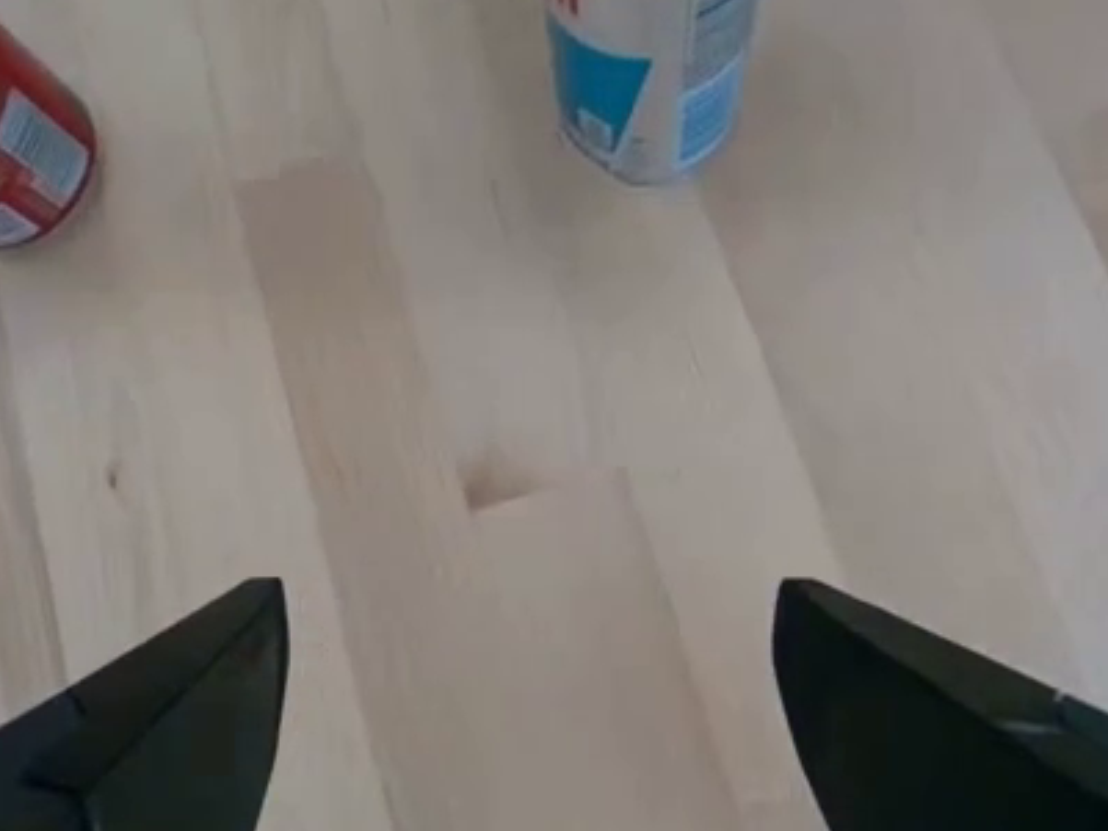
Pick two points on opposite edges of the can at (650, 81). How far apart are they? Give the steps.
Real size ~ 4.9 cm
Opposite edges: (554, 81), (741, 81)
Size in pixels = 741 - 554 = 187 px
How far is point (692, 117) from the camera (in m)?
0.241
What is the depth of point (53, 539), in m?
0.295
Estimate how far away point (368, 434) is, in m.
0.278
